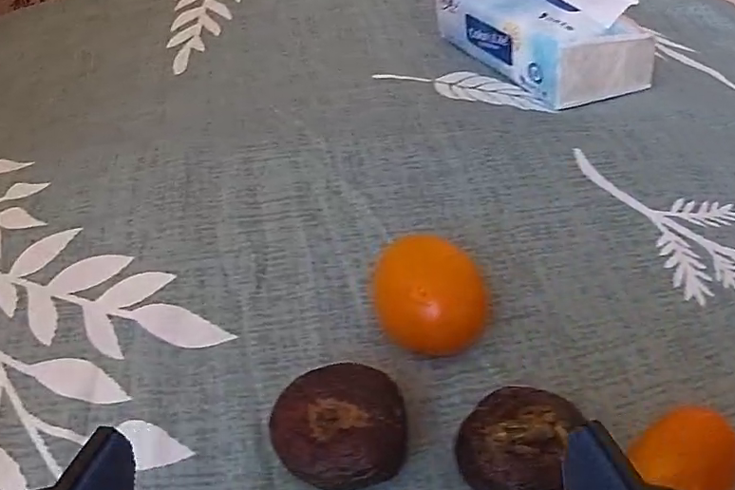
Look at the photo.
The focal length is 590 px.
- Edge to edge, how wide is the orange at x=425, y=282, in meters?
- about 0.039 m
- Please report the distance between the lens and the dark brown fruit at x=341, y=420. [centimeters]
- about 16.1 cm
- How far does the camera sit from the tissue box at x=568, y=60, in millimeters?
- about 295 mm
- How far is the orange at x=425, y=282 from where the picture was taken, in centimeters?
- about 18.8 cm
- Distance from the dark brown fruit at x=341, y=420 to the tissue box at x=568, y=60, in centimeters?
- about 24.2 cm
